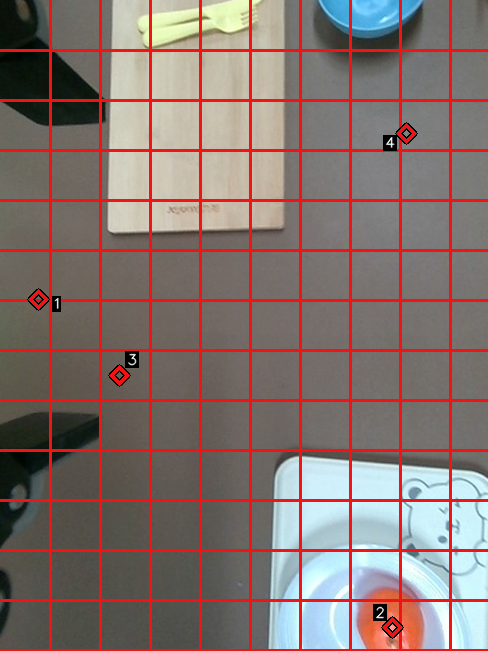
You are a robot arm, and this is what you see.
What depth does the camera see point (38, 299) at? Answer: ~27.6 inches
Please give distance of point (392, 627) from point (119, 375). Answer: ~17.5 inches
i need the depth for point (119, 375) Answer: ~26.7 inches
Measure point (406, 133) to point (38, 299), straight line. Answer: ~21.3 inches
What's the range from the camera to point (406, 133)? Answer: ~23.2 inches
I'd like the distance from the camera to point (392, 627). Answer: ~21.8 inches
